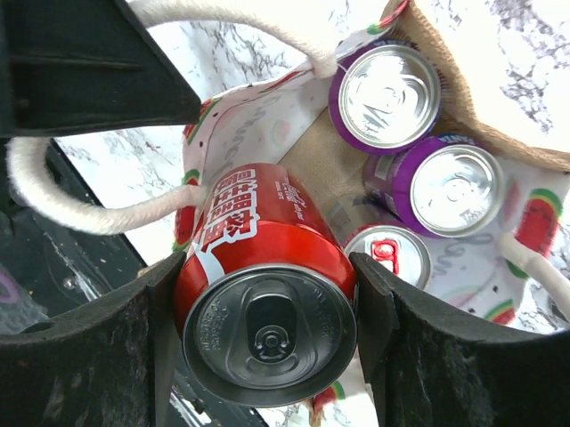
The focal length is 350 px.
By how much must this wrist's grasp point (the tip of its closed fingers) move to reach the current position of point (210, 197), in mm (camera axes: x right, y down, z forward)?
(-29, -26, 16)

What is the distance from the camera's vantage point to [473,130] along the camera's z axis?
0.18 meters

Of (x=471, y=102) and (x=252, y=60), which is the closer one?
(x=471, y=102)

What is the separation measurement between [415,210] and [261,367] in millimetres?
135

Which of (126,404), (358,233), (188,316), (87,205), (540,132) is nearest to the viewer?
(126,404)

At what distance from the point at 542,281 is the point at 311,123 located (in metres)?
0.21

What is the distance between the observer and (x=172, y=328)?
116 mm

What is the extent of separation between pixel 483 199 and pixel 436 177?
0.03 m

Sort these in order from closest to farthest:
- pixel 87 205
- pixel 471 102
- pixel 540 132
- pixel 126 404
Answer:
pixel 126 404
pixel 87 205
pixel 471 102
pixel 540 132

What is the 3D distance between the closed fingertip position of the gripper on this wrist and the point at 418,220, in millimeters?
102

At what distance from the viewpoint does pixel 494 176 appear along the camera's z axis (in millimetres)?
197

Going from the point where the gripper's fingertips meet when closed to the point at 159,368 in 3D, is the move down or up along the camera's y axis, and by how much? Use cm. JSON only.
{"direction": "down", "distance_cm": 2.7}

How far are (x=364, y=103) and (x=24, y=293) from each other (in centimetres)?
38.8

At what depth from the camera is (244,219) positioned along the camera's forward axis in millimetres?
119

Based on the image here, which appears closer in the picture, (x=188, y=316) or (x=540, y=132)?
(x=188, y=316)

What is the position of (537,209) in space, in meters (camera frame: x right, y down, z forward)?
(0.129, -0.003, 0.179)

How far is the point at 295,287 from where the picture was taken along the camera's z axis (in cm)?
10.5

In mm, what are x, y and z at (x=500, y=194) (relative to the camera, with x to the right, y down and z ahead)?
(122, -12, 199)

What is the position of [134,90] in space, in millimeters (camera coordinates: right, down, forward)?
(-62, -51, 141)

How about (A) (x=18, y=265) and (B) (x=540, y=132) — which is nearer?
(B) (x=540, y=132)

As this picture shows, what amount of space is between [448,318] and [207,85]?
28.9 centimetres

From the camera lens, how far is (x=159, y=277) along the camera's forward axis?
0.11m

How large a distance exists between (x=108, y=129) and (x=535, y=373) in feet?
0.48

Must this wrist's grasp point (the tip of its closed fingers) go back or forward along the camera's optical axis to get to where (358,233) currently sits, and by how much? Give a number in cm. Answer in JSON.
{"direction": "forward", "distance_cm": 4.4}

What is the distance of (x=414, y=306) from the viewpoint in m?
0.09

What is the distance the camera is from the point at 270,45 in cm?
29.8

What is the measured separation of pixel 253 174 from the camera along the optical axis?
166mm
